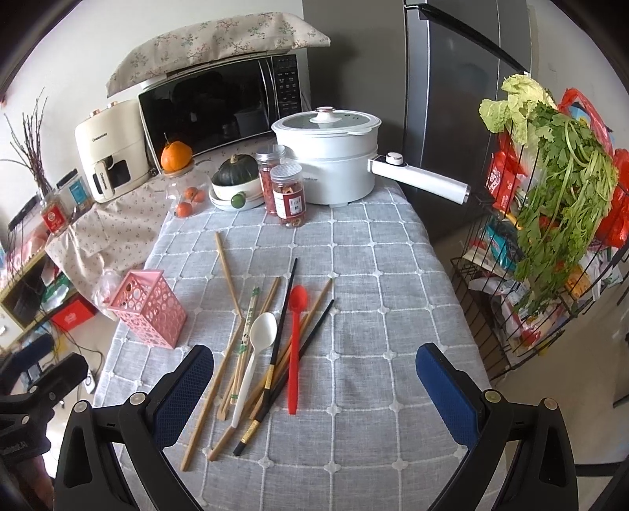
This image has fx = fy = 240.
The camera's distance to the white electric pot near (326, 157) is greater than its distance to the holder near (151, 311) by 14.9 centimeters.
The straight-line distance between the white electric pot near (326, 157) and the holder near (151, 311) is 38.1 centimeters.
Seen from the camera, of the squash near (236, 171) and point (231, 152) the further one is point (231, 152).
The depth of point (269, 300) minus the depth of point (382, 333) comes out to 4.8 centimeters.
The picture puts point (216, 320) at a depth of 33.7 centimeters.
Along the camera's viewing axis, point (367, 147) is 41.4 centimeters out.
Point (426, 361) has a depth from the camera of 9.5 centimeters.
